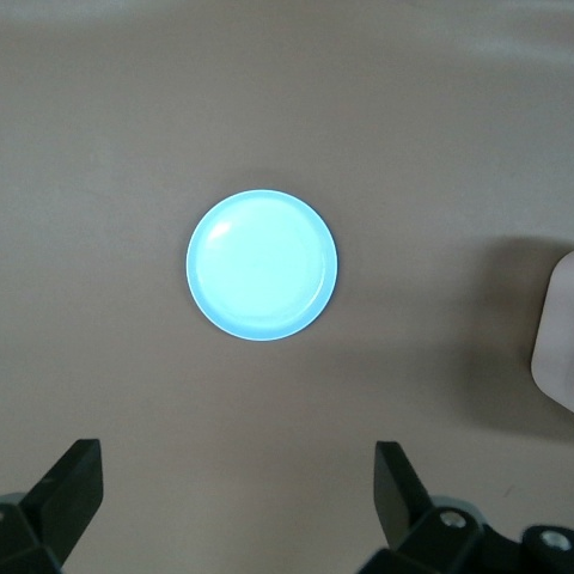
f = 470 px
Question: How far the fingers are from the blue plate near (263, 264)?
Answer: That's about 43.1 centimeters.

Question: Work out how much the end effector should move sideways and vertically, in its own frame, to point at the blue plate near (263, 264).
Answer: Go 0.5 centimeters to the right and 5.9 centimeters up.

